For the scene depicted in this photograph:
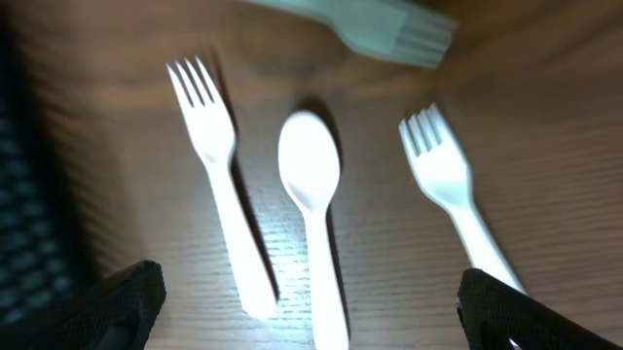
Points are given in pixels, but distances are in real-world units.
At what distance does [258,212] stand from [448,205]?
11.1 centimetres

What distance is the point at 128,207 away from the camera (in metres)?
0.201

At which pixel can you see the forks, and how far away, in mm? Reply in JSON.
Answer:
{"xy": [224, 198], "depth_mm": 191}

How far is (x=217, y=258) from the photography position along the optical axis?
0.671 feet

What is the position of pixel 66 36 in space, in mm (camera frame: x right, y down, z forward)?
(-137, -78, 177)

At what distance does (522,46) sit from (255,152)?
0.150 metres

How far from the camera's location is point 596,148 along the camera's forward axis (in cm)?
16.5

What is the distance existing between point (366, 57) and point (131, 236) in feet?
0.602

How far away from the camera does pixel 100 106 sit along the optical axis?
186 mm

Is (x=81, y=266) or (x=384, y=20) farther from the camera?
(x=81, y=266)

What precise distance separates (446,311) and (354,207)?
0.091 metres

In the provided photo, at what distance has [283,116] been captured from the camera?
17.7cm

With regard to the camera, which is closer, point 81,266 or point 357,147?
point 357,147

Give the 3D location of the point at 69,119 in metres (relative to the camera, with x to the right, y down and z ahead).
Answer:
(-0.145, -0.033, 0.190)

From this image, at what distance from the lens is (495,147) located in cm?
17.0

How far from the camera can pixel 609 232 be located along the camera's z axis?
17.6 cm

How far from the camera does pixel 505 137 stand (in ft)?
0.552

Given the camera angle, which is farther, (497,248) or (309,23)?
(497,248)
